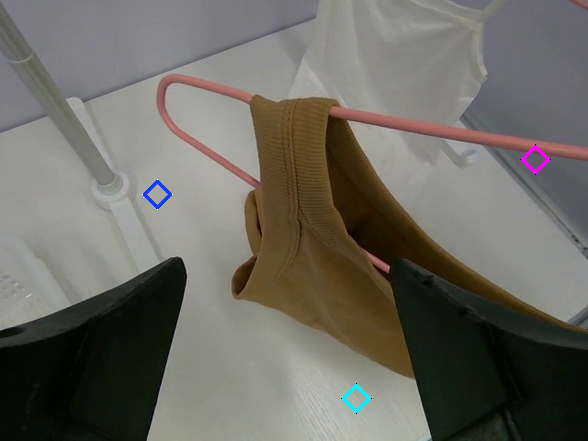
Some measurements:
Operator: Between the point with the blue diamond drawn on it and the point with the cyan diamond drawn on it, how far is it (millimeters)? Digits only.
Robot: 406
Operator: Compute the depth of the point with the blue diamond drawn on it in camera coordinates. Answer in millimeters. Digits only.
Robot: 548
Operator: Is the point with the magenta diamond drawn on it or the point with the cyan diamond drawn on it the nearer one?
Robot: point with the cyan diamond drawn on it
